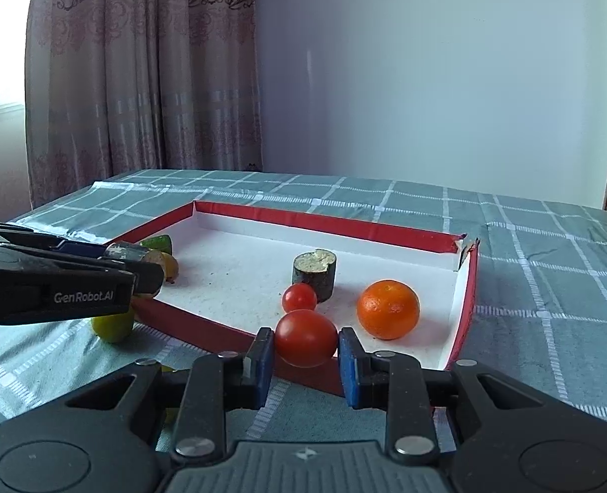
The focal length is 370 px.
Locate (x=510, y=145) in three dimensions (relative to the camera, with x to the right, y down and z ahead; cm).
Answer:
(59.6, -29.1, 93.6)

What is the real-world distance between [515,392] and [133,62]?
3.615ft

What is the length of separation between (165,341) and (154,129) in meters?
0.985

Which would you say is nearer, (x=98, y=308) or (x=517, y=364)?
(x=98, y=308)

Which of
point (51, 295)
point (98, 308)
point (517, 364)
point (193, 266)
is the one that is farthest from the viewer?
point (193, 266)

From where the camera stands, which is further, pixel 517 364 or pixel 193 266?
pixel 193 266

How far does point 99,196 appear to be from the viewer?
2.027 feet

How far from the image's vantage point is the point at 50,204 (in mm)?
599

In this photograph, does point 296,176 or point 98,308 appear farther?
point 296,176

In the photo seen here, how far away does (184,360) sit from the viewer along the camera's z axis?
237 millimetres

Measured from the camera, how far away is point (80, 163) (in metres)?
0.921

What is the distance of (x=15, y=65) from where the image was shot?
70.6 cm

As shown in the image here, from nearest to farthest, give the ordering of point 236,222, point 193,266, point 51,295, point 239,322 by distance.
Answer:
point 51,295 → point 239,322 → point 193,266 → point 236,222

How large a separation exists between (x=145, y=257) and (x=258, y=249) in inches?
7.07

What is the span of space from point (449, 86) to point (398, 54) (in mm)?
189

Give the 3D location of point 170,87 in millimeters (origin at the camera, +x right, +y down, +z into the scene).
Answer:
(-408, -488, 1027)

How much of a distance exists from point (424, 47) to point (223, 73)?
0.695 metres

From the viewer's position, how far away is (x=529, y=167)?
92.2 cm

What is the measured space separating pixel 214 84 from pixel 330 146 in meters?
0.471

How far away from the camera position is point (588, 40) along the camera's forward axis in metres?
0.676

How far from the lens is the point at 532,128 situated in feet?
2.883

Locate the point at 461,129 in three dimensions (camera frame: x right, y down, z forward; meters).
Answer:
(0.470, -0.347, 1.006)

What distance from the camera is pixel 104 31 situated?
802mm
